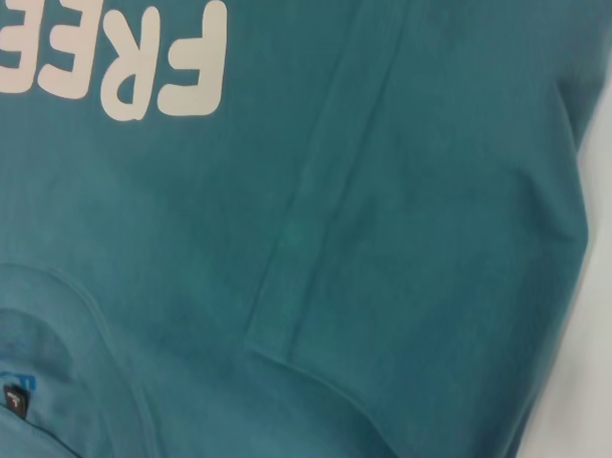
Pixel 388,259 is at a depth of 24.1 cm.
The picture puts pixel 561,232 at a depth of 22.1 cm.
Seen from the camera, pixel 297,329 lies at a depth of 24.8 cm.
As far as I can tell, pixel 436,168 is 23.8 cm from the camera.
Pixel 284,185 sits 25.8 cm from the camera.
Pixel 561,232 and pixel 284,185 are 11.0 cm apart.
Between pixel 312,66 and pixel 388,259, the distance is 8.4 cm.
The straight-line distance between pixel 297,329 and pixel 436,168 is 8.5 cm.
